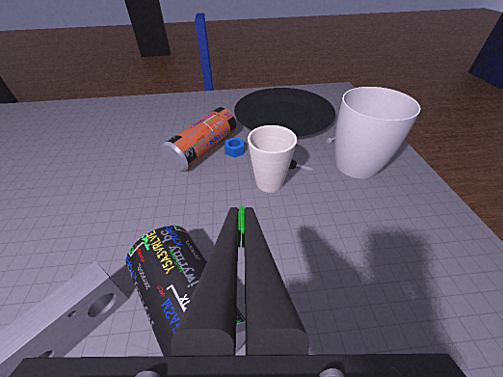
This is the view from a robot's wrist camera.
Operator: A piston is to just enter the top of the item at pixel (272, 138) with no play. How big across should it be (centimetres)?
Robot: 5.8 centimeters
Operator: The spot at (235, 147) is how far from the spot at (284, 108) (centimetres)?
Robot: 18.3 centimeters
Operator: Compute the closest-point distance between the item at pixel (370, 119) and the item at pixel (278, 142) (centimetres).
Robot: 7.0 centimeters
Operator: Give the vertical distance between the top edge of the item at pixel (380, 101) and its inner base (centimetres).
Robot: 10.1 centimeters
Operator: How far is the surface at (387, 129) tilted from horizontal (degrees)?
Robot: 89°
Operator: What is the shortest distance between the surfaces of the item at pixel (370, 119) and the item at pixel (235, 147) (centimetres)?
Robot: 14.4 centimeters
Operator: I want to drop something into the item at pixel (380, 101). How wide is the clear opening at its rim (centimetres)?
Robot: 9.1 centimeters
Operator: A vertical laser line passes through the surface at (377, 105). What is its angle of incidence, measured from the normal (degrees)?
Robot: 88°
